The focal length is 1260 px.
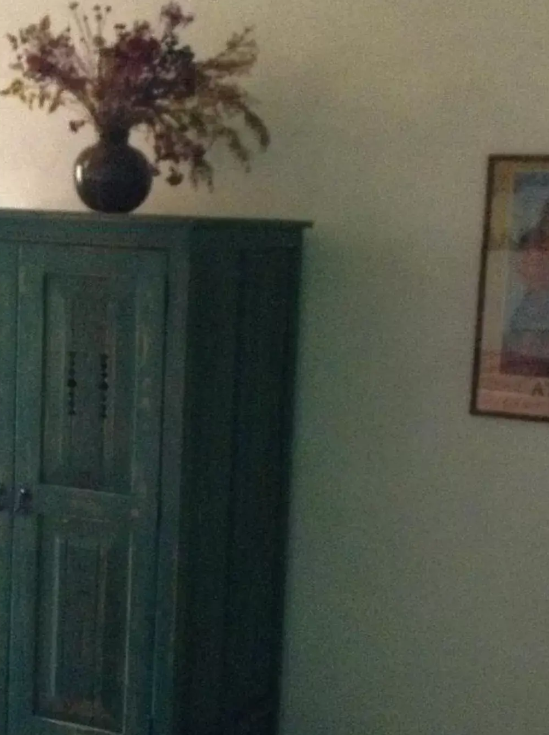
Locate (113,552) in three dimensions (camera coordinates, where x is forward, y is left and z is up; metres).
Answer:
(2.76, 0.36, -0.41)

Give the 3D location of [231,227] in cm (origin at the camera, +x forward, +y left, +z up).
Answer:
(278, 10, 31)

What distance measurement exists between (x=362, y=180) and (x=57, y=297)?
2.86ft

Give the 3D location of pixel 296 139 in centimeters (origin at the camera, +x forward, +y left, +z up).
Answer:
(322, -5, 58)

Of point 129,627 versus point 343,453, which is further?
point 343,453

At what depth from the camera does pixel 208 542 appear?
285 centimetres

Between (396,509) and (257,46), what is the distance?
1.23m

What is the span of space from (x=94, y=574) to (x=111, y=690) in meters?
0.27

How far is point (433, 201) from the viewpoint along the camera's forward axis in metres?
3.11

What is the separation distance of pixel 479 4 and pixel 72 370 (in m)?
1.29

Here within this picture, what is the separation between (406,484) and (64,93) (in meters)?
1.31

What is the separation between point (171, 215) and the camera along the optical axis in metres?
2.83

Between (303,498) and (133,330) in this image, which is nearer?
(133,330)

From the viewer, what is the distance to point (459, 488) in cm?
314

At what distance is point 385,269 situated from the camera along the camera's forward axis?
125 inches

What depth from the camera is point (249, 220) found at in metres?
2.87

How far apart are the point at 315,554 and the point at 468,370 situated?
2.07 ft

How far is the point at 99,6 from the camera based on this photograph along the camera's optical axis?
3367 millimetres

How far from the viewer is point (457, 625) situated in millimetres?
3170

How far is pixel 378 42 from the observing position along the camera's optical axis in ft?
10.3

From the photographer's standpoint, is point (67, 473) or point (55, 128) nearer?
point (67, 473)
